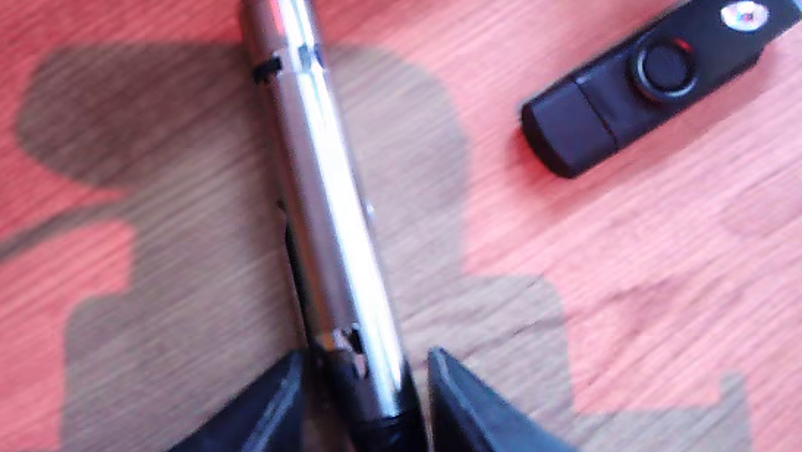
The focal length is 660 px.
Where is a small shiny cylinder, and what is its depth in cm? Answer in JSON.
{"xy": [343, 300], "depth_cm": 12.7}
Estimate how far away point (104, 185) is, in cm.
14.0
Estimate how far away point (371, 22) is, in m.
0.150
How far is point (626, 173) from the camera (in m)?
0.150
